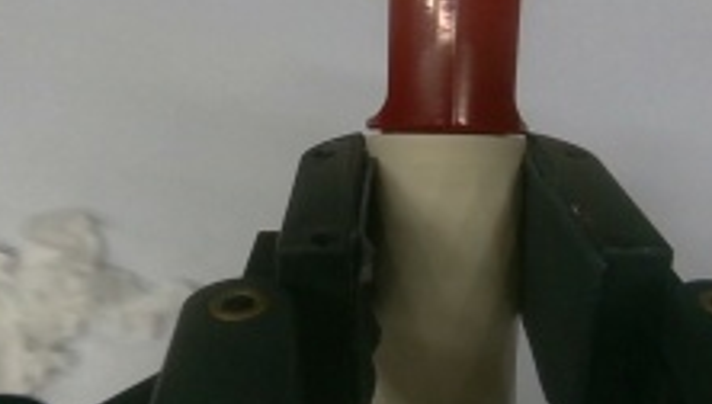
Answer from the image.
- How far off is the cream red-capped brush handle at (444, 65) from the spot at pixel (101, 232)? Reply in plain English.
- The straight-line distance between the spot at pixel (101, 232) and the cream red-capped brush handle at (444, 65) is 157 mm.
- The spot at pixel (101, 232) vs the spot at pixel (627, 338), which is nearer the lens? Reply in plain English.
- Of the spot at pixel (101, 232) and the spot at pixel (627, 338), the shallower in depth is the spot at pixel (627, 338).
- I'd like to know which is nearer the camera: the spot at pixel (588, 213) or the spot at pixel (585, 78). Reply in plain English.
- In the depth comparison of the spot at pixel (588, 213) and the spot at pixel (585, 78), the closer one is the spot at pixel (588, 213).
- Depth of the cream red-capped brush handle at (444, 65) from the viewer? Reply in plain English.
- From the lens, the cream red-capped brush handle at (444, 65) is about 92 mm away.
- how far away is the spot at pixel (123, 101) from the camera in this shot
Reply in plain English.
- The z-distance from the camera to the spot at pixel (123, 101) is 240 mm.
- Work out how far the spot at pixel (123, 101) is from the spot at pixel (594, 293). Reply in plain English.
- The estimated distance from the spot at pixel (594, 293) to the spot at pixel (123, 101) is 201 mm.
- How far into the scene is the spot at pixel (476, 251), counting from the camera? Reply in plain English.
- The camera sees the spot at pixel (476, 251) at a depth of 92 mm.
